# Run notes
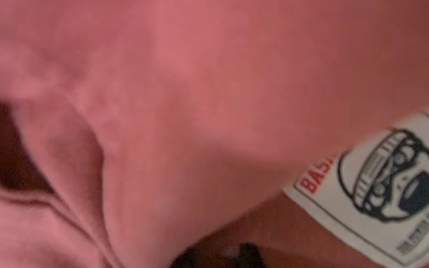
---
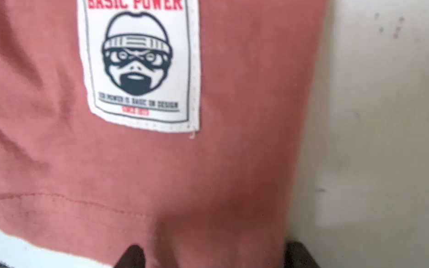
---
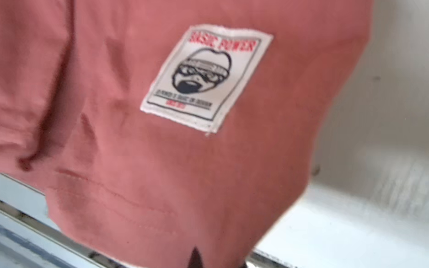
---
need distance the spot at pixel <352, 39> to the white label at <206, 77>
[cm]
About 5.4 cm
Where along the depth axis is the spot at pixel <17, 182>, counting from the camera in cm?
About 20.9 cm
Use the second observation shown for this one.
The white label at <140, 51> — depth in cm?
About 8.5 cm
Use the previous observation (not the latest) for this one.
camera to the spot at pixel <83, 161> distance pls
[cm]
About 10.9 cm
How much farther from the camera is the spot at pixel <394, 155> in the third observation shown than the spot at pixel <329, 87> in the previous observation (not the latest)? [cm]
4.5 cm
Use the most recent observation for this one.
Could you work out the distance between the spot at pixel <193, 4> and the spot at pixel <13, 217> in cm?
About 19.4 cm
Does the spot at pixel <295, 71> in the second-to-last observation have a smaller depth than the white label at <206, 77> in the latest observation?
Yes
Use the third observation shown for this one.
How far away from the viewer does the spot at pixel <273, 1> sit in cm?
About 10.7 cm
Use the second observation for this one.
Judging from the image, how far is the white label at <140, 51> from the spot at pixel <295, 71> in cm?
About 4.3 cm
